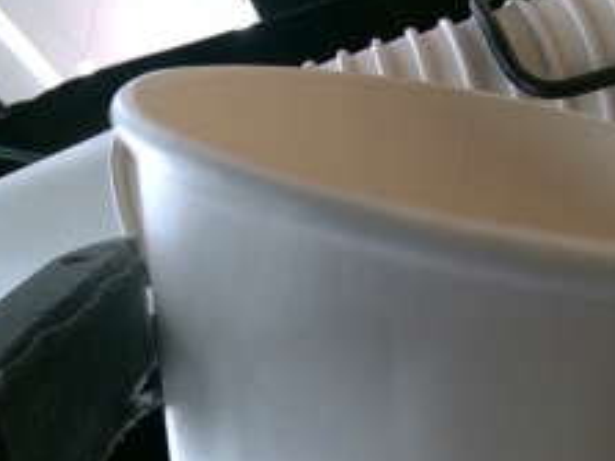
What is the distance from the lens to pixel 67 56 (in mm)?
3186

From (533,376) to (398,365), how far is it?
0.012 metres

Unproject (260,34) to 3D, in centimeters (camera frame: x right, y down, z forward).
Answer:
(-11.0, -47.8, 148.1)

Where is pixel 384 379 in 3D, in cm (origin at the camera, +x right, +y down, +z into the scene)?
(0.7, 1.4, 5.5)

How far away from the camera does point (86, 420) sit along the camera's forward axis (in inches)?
2.82

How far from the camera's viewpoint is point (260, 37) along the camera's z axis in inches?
58.38

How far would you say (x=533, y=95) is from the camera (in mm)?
191

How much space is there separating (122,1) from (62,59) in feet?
1.853

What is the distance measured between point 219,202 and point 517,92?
0.169 m

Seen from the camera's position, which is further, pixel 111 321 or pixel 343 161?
pixel 343 161

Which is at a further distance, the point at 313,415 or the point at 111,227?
the point at 111,227

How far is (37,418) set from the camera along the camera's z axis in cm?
6.5

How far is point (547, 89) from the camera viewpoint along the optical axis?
187 millimetres

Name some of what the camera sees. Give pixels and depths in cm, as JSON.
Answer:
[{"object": "cup", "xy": [453, 354], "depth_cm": 5.1}]

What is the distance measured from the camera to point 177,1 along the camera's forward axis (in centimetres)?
359.8

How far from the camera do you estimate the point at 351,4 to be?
1427mm

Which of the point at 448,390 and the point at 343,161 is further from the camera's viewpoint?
the point at 343,161
